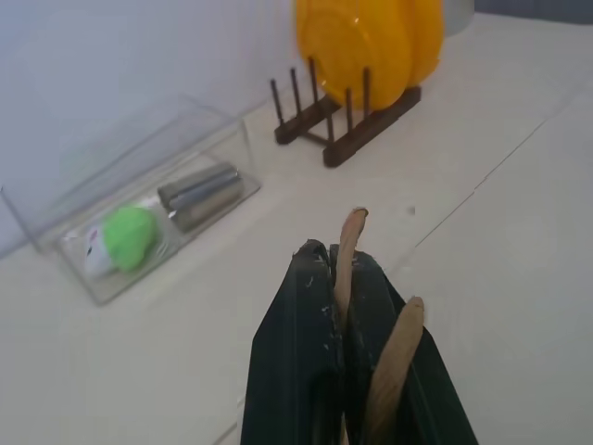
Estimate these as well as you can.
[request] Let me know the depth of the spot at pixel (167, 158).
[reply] 0.546 meters, roughly.
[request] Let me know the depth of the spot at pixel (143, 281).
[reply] 0.405 meters, roughly.
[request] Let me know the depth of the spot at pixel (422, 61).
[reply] 0.474 meters, roughly.
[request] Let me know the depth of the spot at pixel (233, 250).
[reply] 0.412 meters, roughly.
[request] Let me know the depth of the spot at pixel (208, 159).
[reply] 0.533 meters, roughly.
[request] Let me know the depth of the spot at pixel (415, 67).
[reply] 0.485 meters, roughly.
